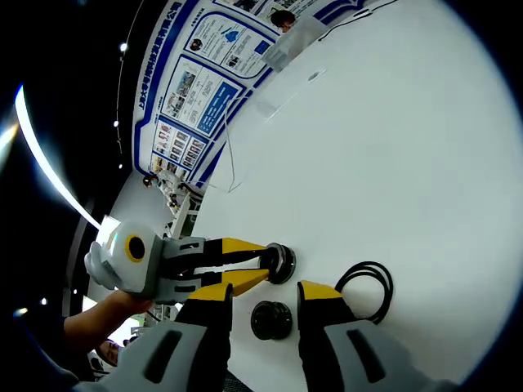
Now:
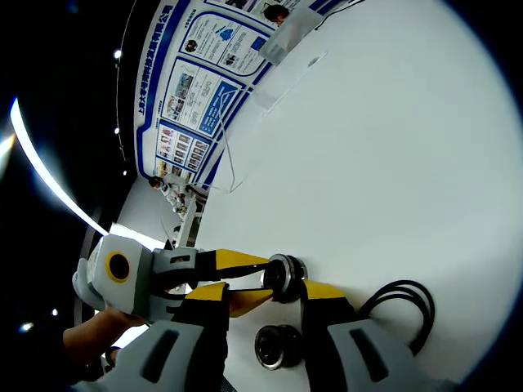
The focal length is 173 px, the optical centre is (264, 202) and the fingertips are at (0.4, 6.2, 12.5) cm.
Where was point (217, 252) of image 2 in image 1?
[223, 240]
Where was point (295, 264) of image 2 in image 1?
[287, 252]
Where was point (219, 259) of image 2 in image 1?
[225, 245]
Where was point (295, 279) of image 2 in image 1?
[286, 264]
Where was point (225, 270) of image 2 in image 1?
[230, 254]
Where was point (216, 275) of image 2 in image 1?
[221, 260]
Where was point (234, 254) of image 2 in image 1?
[237, 241]
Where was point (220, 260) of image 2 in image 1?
[225, 246]
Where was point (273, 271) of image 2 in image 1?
[268, 256]
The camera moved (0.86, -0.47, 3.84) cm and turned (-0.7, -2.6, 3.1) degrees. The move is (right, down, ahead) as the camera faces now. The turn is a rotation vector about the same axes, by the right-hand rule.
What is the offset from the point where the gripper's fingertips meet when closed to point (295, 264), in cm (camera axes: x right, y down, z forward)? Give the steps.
In image 1: (287, 252)
Lens distortion: too large to triangulate
Depth ~ 13.3 cm
Right of the camera ~ 2.5 cm
Down from the camera ~ 5.1 cm
Offset = (right, down, depth) - fingertips = (2.5, 5.1, 13.3) - (0.4, 6.2, 12.5) = (2.1, -1.1, 0.8) cm
If I closed now, would that point be between the fingertips? maybe
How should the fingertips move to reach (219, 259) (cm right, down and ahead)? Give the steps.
In image 1: (225, 245)
Lens distortion: small
Without the rotation = (225, 245) rotated by (0.7, 2.6, -3.1) degrees = (236, 244)
Shift in x = 236 - 219 = 17 px
Pixels from centre = 236 - 264 = -28 px
Depth = (focal length * move right - pixels from centre * move ahead) / shift = (173 * 0.86 - (-28) * 3.84) / 17 = (148.78 - (-107.52)) / 17 = 256.3 / 17 = 15.1 cm
Right of the camera ~ -4.2 cm
Down from the camera ~ 5.3 cm
Offset = (right, down, depth) - fingertips = (-4.2, 5.3, 15.1) - (0.4, 6.2, 12.5) = (-4.6, -0.9, 2.6) cm
If I closed now, would that point be between the fingertips? no
